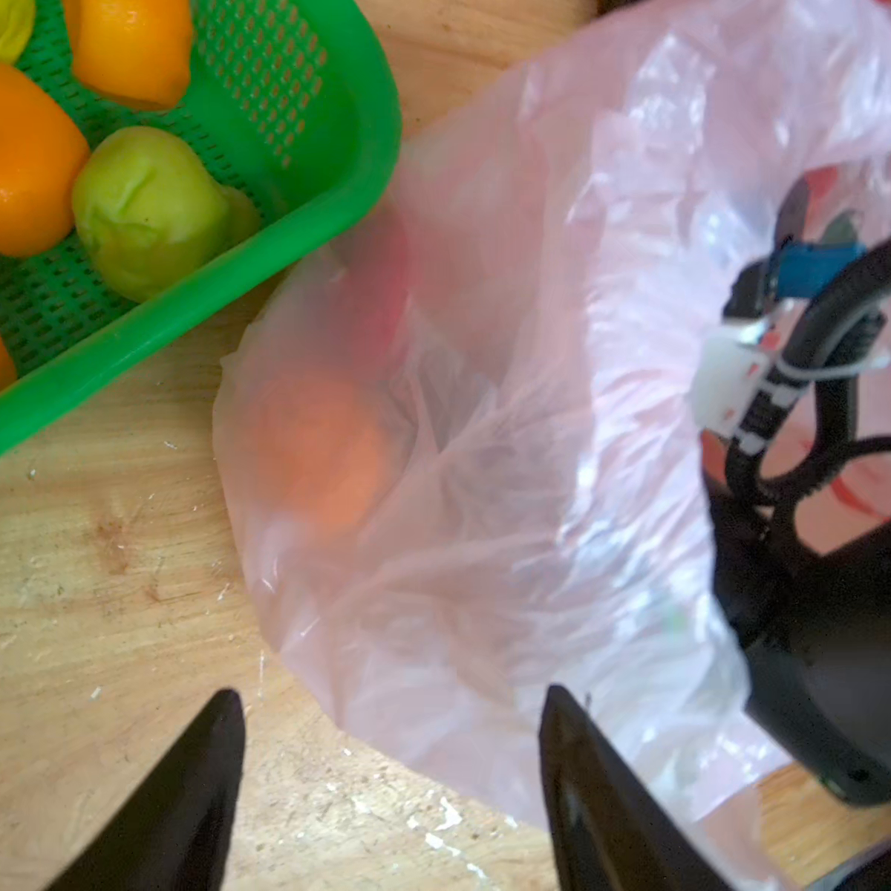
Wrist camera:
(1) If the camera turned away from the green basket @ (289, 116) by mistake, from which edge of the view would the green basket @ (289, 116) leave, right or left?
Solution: left
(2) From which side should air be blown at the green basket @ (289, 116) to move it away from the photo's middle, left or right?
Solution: right
